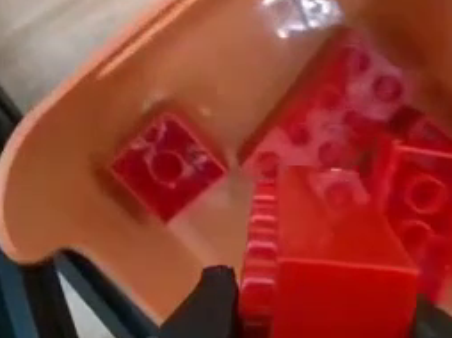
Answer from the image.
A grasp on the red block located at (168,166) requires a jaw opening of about 3.1 cm.
